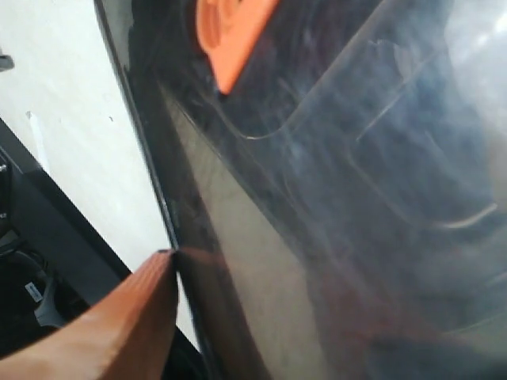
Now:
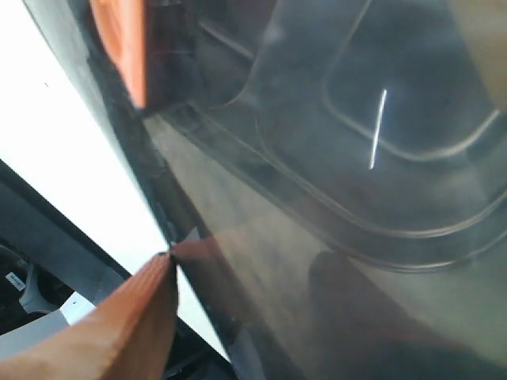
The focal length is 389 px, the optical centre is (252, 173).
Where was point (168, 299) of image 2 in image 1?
on the gripper
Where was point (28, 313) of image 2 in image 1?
[41, 326]
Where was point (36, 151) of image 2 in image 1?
[90, 176]
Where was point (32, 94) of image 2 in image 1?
[96, 124]
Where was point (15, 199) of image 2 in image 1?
[60, 216]
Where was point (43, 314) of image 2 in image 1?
[54, 329]
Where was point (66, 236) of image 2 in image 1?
[100, 258]
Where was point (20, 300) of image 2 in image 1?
[35, 311]
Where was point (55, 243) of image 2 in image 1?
[88, 263]
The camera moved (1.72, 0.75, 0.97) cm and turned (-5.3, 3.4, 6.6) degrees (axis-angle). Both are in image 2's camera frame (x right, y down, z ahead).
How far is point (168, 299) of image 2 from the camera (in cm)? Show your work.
Same point in image 1: it moves with the camera, so can't triangulate
Depth by eye ~ 10.3 cm
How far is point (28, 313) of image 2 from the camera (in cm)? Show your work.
Same point in image 1: (41, 326)
Lens distortion: small
Without the rotation = (41, 326) rotated by (5.3, -3.4, -6.6) degrees = (35, 314)
Shift in x = 35 - 28 = 7 px, too small to triangulate
Depth by eye ~ 143.7 cm
